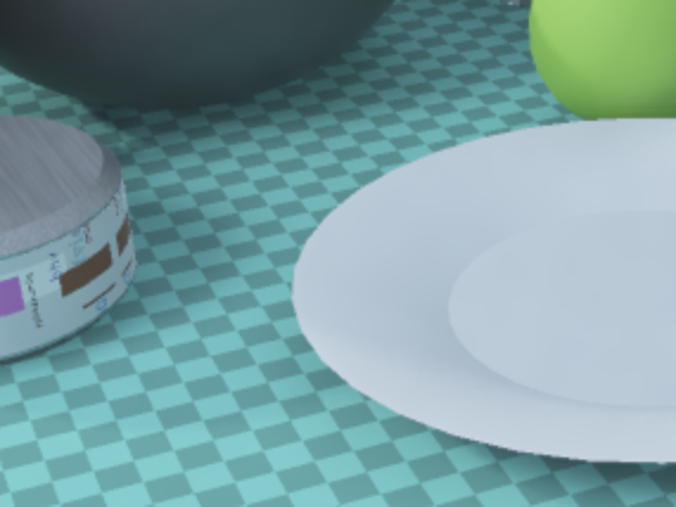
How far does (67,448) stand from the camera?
1.364 ft

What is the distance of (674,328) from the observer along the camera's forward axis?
0.43 metres

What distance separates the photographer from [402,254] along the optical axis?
0.46m

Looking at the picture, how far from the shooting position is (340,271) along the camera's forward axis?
452 mm

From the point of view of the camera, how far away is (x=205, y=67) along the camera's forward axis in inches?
21.24

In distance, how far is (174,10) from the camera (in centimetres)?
52.0
